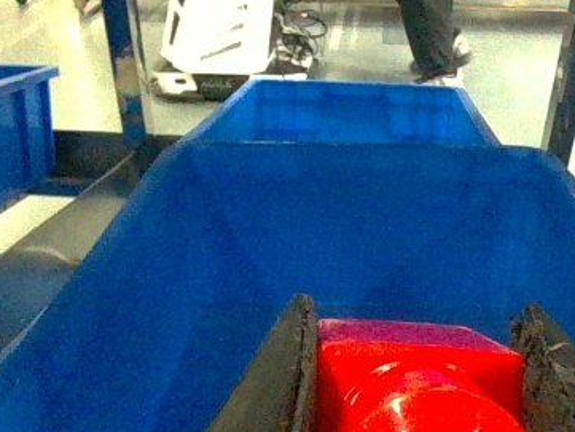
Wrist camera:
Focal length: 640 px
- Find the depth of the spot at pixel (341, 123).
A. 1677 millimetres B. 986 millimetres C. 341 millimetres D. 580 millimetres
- B
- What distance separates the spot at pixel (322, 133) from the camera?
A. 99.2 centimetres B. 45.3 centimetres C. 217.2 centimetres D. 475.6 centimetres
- A
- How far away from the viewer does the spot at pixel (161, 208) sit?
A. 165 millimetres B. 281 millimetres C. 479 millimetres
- C
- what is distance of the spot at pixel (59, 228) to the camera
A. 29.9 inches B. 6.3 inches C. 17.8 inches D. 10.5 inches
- A
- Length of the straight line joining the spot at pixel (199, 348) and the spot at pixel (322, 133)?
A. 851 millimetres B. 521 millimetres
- B
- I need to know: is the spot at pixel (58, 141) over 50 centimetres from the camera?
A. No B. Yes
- B
